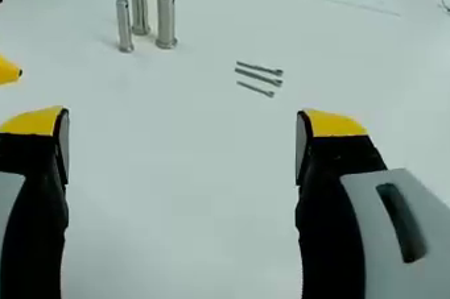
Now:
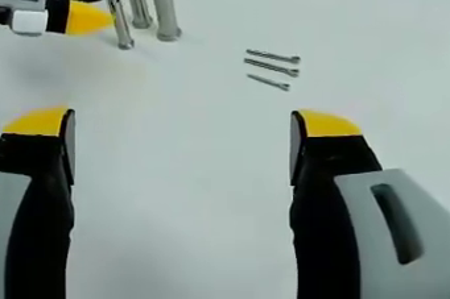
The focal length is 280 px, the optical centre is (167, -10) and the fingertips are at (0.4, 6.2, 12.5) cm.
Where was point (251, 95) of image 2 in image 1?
[242, 103]
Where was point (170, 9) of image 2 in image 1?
[171, 20]
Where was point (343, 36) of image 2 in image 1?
[322, 57]
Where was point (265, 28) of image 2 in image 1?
[253, 44]
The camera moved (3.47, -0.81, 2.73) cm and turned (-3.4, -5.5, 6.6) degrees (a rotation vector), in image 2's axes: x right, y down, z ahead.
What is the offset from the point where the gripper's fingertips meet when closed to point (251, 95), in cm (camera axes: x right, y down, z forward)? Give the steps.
In image 1: (242, 103)
Lens distortion: noticeable, but triangulation still works here
With the camera's turn undone = (242, 103) rotated by (3.4, 5.5, -6.6) degrees = (282, 77)
Parallax in x = 282 - 251 = 31 px
Pixels from centre = 282 - 167 = 115 px
Depth = (focal length · move right - pixels from centre · move ahead) / parallax = (280 · 3.47 - 115 · 2.73) / 31 = (971.6 - 313.95) / 31 = 657.65 / 31 = 21.2 cm
Right of the camera ≈ 6.9 cm
Down from the camera ≈ 8.7 cm
Offset = (right, down, depth) - fingertips = (6.9, 8.7, 21.2) - (0.4, 6.2, 12.5) = (6.5, 2.5, 8.7) cm
Between the fingers? no
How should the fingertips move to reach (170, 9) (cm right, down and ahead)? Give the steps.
In image 1: (171, 20)
Lens distortion: small
With the camera's turn undone = (171, 20) rotated by (3.4, 5.5, -6.6) degrees = (200, 1)
Parallax in x = 200 - 170 = 30 px
Pixels from centre = 200 - 167 = 33 px
Depth = (focal length · move right - pixels from centre · move ahead) / parallax = (280 · 3.47 - 33 · 2.73) / 30 = (971.6 - 90.09) / 30 = 881.51 / 30 = 29.4 cm
Right of the camera = (x - centre x) · depth / focal length = (170 - 167) · 29.4 / 280 = 0.3 cm
Down from the camera = (y - centre y) · depth / focal length = (9 - (-10)) · 29.4 / 280 = 2.0 cm
Offset = (right, down, depth) - fingertips = (0.3, 2.0, 29.4) - (0.4, 6.2, 12.5) = (-0.1, -4.2, 16.9) cm
Between the fingers? no
